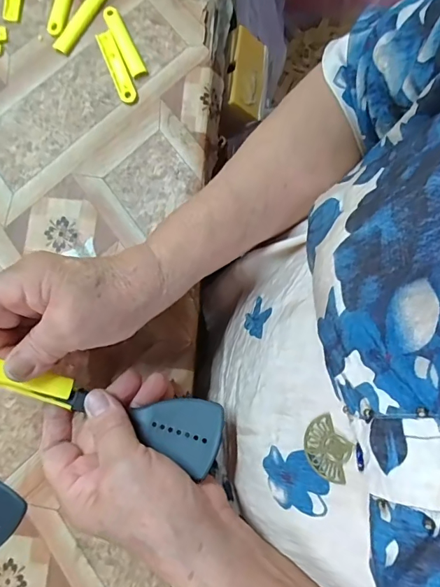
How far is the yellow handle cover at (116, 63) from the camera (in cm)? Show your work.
Opposite edges: (102, 32), (132, 104)
Real size ~ 7.0 cm
Size in pixels = sqrt((132 - 102)**2 + (104 - 32)**2) = 78 px
Focal length ~ 420 px
Distance from the camera = focal length * real size / size in pixels = 420 * 7.0 / 78 = 37.7 cm
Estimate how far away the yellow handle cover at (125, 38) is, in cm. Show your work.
Opposite edges: (107, 6), (141, 77)
Real size ~ 7.0 cm
Size in pixels = sqrt((141 - 107)**2 + (77 - 6)**2) = 79 px
Distance from the camera = focal length * real size / size in pixels = 420 * 7.0 / 79 = 37.2 cm
